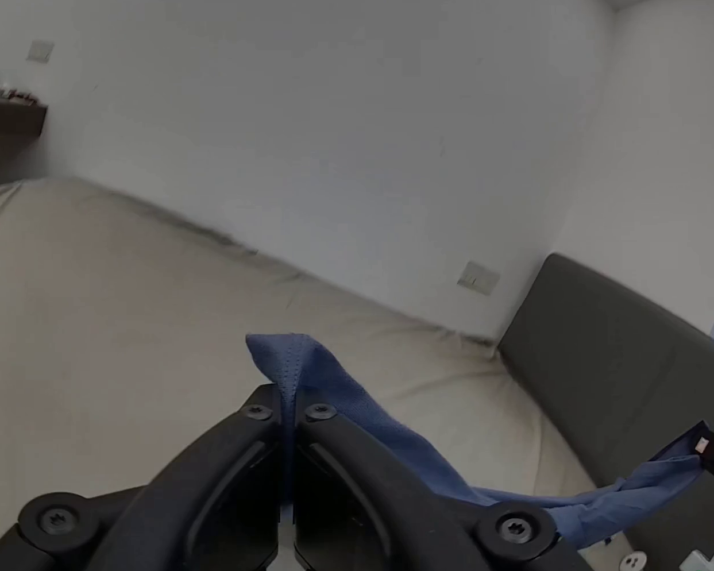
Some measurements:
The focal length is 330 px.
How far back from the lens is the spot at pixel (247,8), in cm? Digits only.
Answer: 83.3
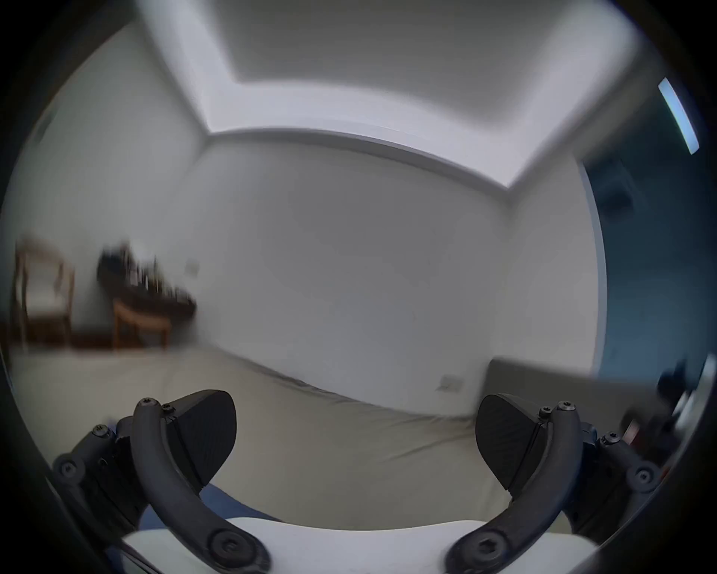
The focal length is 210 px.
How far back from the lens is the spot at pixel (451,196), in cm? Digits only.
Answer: 153.2
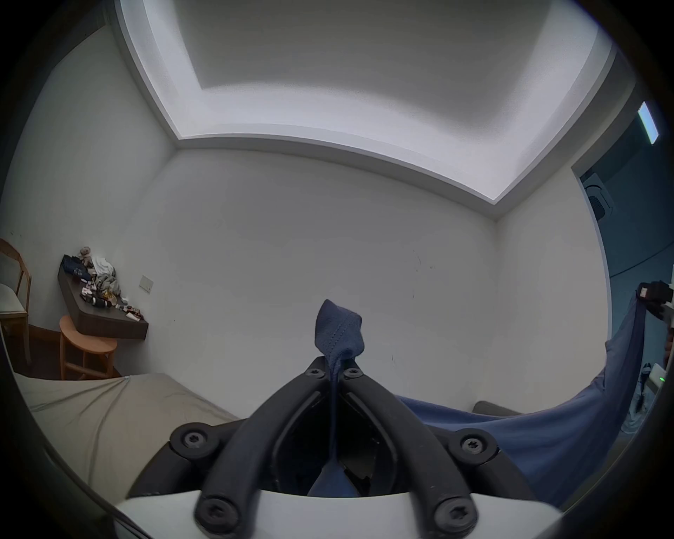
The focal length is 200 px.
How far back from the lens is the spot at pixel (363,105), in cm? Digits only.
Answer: 104.6
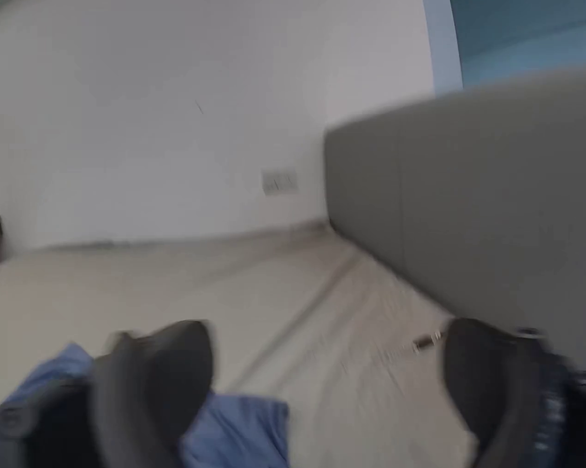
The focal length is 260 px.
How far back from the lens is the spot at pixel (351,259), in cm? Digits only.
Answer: 94.9
